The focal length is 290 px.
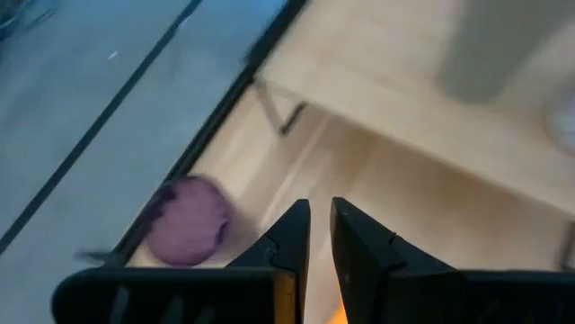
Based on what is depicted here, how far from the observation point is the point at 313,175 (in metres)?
0.43

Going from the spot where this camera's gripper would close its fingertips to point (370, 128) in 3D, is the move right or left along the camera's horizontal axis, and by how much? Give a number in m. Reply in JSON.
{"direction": "right", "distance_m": 0.070}

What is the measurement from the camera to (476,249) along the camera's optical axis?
361 mm

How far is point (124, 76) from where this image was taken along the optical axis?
5.240 ft

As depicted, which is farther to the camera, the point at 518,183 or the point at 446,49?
the point at 446,49

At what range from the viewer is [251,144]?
18.35 inches

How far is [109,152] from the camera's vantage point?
4.641 ft

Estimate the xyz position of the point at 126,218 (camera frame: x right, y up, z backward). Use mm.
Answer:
(-727, -235, -1281)

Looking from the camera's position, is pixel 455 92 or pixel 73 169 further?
pixel 73 169

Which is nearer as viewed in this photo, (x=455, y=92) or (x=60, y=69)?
(x=455, y=92)

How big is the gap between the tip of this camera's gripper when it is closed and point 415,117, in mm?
219

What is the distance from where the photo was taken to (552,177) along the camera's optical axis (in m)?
0.25

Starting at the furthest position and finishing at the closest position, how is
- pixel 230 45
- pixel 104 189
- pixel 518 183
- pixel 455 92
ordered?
1. pixel 230 45
2. pixel 104 189
3. pixel 455 92
4. pixel 518 183

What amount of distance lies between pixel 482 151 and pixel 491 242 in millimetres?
166

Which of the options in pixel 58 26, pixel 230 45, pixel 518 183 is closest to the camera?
pixel 518 183

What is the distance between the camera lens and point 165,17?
173.1cm

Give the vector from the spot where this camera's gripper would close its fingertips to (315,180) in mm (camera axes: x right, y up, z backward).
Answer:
(27, -3, -318)

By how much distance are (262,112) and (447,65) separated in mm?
280

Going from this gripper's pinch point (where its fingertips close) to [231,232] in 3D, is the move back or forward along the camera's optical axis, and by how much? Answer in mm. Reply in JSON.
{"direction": "forward", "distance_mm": 162}

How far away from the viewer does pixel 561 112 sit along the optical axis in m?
0.26

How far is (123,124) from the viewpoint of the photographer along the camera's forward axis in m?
1.46

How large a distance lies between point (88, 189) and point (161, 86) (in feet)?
2.01

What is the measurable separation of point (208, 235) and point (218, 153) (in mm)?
223

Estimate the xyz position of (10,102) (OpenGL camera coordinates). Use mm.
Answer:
(-1604, 361, -1651)

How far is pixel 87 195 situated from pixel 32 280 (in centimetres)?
39.8

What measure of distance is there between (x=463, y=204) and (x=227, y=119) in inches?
14.75

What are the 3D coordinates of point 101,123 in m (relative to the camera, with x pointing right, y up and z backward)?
(-0.984, 0.215, -1.499)
